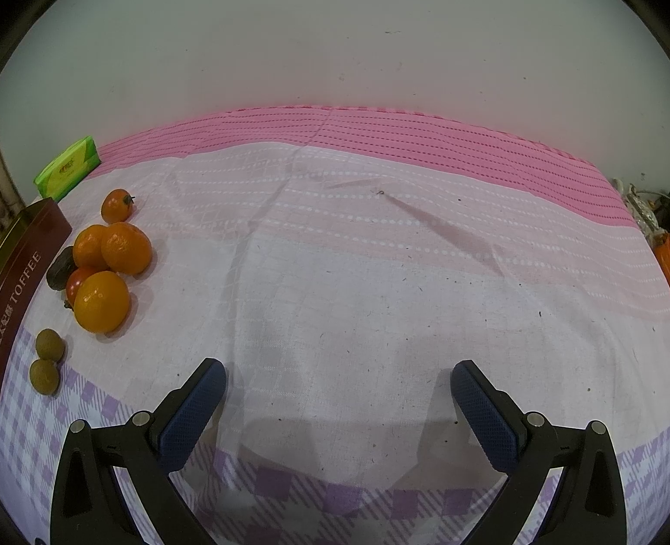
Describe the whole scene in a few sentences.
A table is covered with a cloth that has a pink band at the far side, a pale middle and purple-and-white checks near the camera. On the left are orange, reddish and green fruits, a yellow-green packet and part of a dark brown box marked "TOFFEE". Two black gripper fingers reach in from the bottom, and a plain pale wall stands behind the table.
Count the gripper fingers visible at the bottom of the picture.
There are two gripper fingers.
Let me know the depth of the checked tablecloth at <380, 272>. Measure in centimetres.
14 cm
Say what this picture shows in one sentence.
A two-fingered gripper is held over a cloth-covered table with small round fruits and some packaging along its left side.
